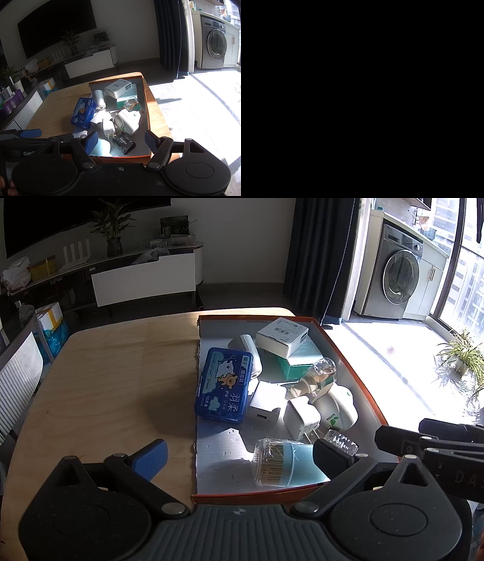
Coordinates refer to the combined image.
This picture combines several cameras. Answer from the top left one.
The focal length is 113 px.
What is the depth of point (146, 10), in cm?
113.7
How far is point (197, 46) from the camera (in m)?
1.15
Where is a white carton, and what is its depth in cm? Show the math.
Location: (118, 87)
Opposite edges: (107, 94), (130, 81)
Size in pixels = √((130 - 107)² + (94 - 81)²) = 26 px
Real size ≈ 8.8 cm
Depth = focal length · real size / size in pixels = 113 · 8.8 / 26 = 38.2 cm
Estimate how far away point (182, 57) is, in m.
1.04
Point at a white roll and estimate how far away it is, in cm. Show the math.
Location: (98, 98)
Opposite edges: (96, 90), (100, 110)
Size in pixels = √((100 - 96)² + (110 - 90)²) = 20 px
Real size ≈ 6.8 cm
Depth = focal length · real size / size in pixels = 113 · 6.8 / 20 = 38.4 cm
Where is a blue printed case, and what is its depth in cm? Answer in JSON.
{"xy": [83, 112], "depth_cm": 32.1}
